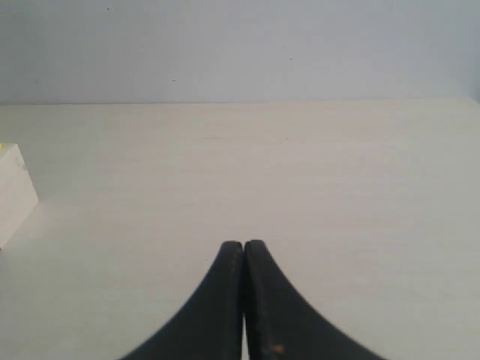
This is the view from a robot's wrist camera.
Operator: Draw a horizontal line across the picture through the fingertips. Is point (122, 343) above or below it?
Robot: Below
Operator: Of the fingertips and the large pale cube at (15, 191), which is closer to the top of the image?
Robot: The large pale cube at (15, 191)
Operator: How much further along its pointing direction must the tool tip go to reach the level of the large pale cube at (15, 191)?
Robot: 0.269 m
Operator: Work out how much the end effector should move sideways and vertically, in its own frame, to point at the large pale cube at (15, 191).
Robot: Left: 0.239 m, then down: 0.092 m
